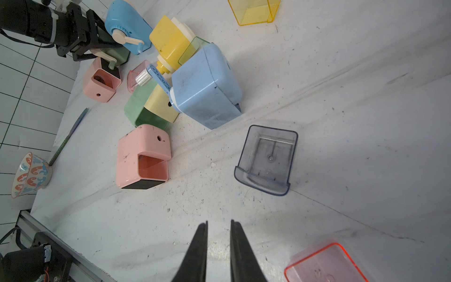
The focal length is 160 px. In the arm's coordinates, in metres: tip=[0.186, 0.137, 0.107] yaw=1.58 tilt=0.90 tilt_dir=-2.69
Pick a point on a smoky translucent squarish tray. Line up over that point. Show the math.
Smoky translucent squarish tray: at (268, 156)
Spot straight below the gripper: (260, 216)
Gap right in the image ≈ 0.015 m
Gap up in the image ≈ 0.061 m
Image right, in the arm's axes = (cos(yaw), sin(yaw)) = (cos(1.58), sin(1.58)) = (-0.009, 1.000)
Image up, in the arm's axes = (-sin(yaw), cos(yaw)) = (-1.000, -0.009)
Move = gap right * image right + gap up * image up = 0.015 * (-0.009, 1.000) + 0.061 * (-1.000, -0.009) = (-0.061, 0.014) m
Goal = tip + move = (0.186, 0.137) + (-0.061, 0.014) = (0.125, 0.151) m
Distance to move = sqrt((-0.061)^2 + 0.014^2) = 0.063 m
Lined up to begin with (within 0.02 m)? 0.063 >= 0.02, so no
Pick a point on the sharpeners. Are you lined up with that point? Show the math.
Sharpeners: at (142, 156)
Spot straight below the gripper: (260, 216)
Gap right in the image ≈ -0.147 m
Gap up in the image ≈ 0.067 m
Image right, in the arm's axes = (cos(yaw), sin(yaw)) = (cos(1.58), sin(1.58)) = (-0.009, 1.000)
Image up, in the arm's axes = (-sin(yaw), cos(yaw)) = (-1.000, -0.009)
Move = gap right * image right + gap up * image up = -0.147 * (-0.009, 1.000) + 0.067 * (-1.000, -0.009) = (-0.066, -0.148) m
Goal = tip + move = (0.186, 0.137) + (-0.066, -0.148) = (0.120, -0.011) m
Distance to move = sqrt((-0.066)^2 + (-0.148)^2) = 0.162 m
Lined up (within 0.02 m)? 0.162 >= 0.02, so no
